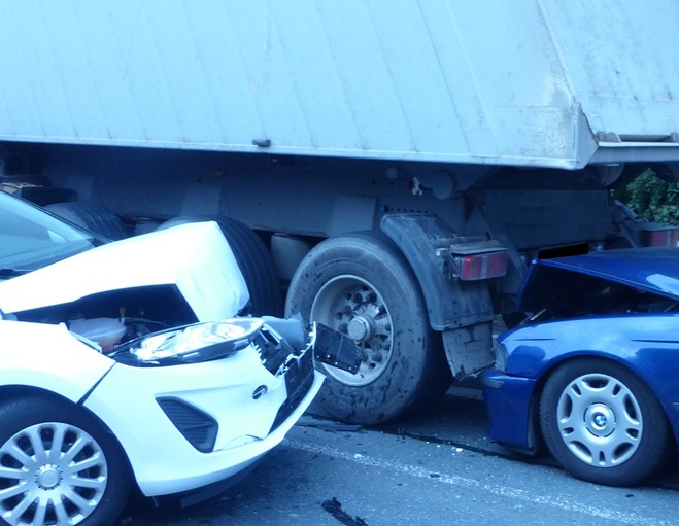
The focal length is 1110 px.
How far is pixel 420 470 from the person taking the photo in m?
5.91

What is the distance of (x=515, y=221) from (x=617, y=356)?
214 centimetres

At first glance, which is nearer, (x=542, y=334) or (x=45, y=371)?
(x=45, y=371)

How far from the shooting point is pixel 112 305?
17.5ft

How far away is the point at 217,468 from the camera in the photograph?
4719 millimetres

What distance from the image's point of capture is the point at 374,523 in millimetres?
5132

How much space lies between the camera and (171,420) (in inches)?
183

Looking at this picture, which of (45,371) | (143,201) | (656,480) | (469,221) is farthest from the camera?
(143,201)

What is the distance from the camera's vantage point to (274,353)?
5108mm

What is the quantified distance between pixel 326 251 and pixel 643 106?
2.17m

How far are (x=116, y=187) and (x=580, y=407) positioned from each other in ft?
16.1

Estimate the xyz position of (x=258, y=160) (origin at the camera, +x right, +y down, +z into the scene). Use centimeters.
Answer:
(-57, -73, 802)

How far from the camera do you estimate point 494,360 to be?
6.61 meters

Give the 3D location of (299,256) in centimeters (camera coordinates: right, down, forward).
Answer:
(-28, -4, 808)

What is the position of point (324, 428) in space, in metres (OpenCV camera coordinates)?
(-0.09, 1.01, 6.86)

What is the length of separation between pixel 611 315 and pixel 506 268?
1345 mm

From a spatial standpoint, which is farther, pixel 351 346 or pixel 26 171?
pixel 26 171

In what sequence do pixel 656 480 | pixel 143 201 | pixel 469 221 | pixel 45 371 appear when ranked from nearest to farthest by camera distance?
pixel 45 371, pixel 656 480, pixel 469 221, pixel 143 201

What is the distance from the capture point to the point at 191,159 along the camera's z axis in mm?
8491

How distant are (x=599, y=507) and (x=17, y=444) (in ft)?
8.58

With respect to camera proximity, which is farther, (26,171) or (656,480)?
(26,171)

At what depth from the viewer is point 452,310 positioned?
648 cm

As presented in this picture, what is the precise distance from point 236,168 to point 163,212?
892 millimetres
